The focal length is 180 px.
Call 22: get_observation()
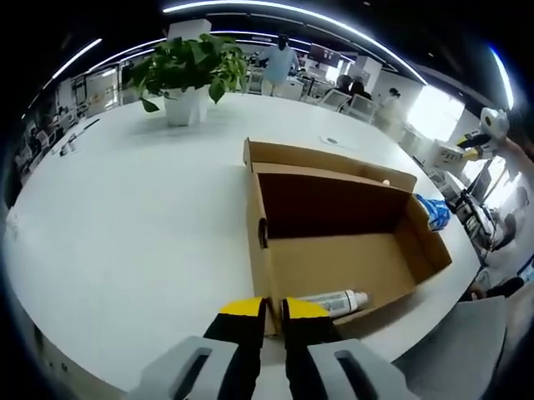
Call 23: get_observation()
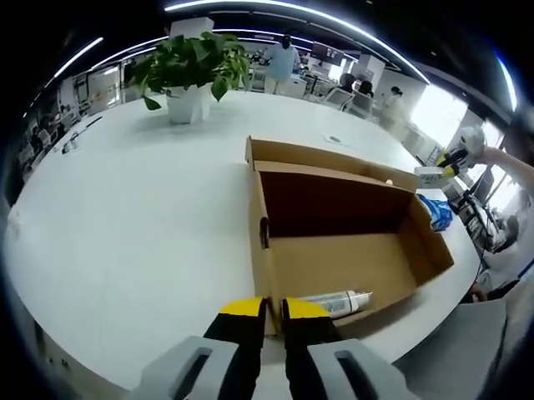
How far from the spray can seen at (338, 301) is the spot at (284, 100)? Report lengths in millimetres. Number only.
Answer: 935
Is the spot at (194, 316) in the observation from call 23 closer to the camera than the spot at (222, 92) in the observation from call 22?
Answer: yes
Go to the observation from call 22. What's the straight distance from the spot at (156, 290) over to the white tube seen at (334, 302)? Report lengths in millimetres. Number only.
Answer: 202
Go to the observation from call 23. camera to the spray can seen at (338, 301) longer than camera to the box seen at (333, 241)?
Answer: no
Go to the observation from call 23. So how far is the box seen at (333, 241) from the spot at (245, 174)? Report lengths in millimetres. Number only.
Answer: 194
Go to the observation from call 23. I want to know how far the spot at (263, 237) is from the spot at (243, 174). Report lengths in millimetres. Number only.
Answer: 205
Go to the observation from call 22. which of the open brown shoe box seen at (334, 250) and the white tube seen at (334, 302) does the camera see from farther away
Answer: open brown shoe box
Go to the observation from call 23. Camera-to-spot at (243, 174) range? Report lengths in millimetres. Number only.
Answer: 315
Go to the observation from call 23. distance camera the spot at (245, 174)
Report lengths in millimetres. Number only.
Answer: 317
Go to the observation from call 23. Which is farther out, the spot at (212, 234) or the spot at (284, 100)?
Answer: spot at (284, 100)
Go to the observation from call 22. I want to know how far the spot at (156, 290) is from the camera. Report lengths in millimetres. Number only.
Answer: 158
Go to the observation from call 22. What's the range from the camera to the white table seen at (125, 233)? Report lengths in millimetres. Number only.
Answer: 188
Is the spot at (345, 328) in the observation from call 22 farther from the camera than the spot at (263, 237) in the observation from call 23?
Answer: yes
